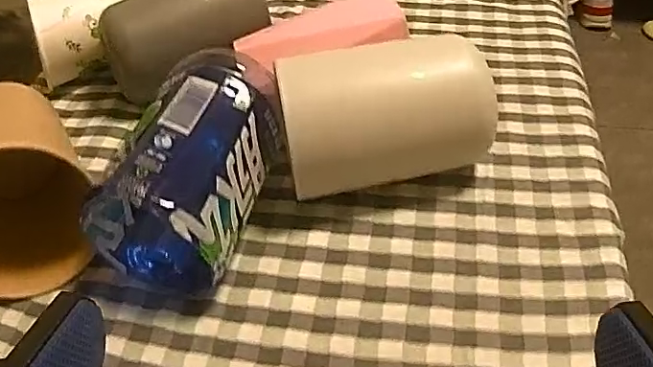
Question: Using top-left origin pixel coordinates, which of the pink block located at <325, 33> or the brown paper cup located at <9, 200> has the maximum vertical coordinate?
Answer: The brown paper cup

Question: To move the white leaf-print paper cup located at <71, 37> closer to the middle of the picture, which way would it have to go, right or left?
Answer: Right

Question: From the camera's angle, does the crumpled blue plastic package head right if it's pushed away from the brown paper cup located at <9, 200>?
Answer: Yes

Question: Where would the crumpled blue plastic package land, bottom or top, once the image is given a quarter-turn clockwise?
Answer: Top

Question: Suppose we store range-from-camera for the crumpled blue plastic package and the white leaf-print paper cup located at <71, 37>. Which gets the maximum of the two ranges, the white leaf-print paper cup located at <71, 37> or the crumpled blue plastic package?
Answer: The white leaf-print paper cup

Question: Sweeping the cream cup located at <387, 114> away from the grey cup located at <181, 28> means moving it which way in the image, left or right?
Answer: Right

